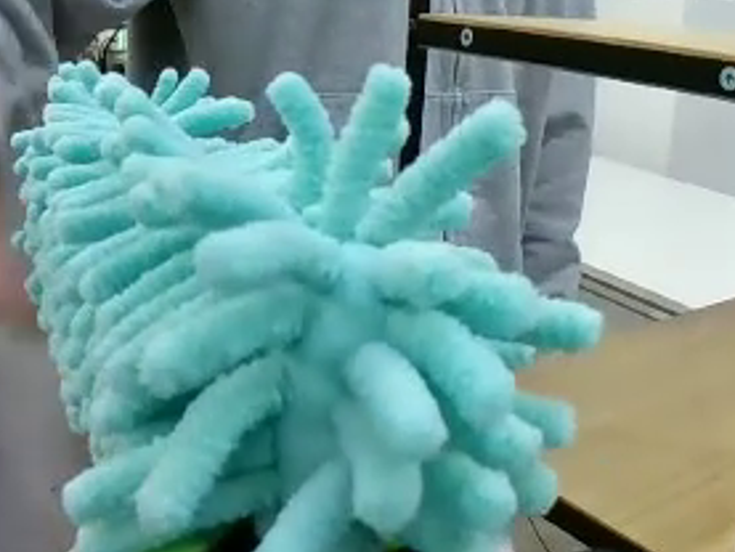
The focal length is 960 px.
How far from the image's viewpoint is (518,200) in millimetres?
819

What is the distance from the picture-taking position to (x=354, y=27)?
2.167 feet

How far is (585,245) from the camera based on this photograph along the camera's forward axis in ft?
4.311

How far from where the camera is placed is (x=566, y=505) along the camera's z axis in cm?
37.0

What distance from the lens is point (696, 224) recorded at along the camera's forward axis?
4.792 ft

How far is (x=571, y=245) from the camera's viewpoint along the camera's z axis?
0.966 meters

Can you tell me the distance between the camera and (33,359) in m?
3.265

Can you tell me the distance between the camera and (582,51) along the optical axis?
331 mm
